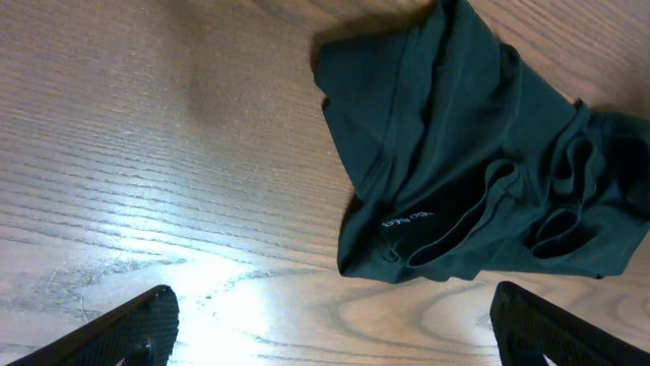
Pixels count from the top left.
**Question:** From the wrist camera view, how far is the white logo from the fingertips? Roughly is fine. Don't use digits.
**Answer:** Twenty centimetres

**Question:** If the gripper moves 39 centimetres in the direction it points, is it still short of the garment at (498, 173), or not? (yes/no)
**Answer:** No

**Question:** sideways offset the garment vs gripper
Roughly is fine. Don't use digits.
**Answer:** Sixteen centimetres right

